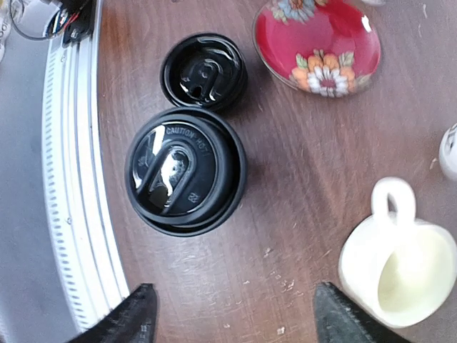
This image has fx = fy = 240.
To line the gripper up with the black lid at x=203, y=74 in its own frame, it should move 3.3 centimeters to the left and 8.2 centimeters up.
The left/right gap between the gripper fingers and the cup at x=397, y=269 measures 15.1 centimeters to the right.
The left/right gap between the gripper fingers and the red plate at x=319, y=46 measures 10.2 centimeters to the right.
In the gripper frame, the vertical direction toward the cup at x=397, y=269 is down.
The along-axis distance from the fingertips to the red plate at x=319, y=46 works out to 22.8 centimeters.
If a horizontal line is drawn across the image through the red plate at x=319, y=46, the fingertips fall below it.
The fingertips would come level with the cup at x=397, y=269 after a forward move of 6.1 centimeters.
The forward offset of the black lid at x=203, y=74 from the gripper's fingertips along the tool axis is 20.2 centimeters.
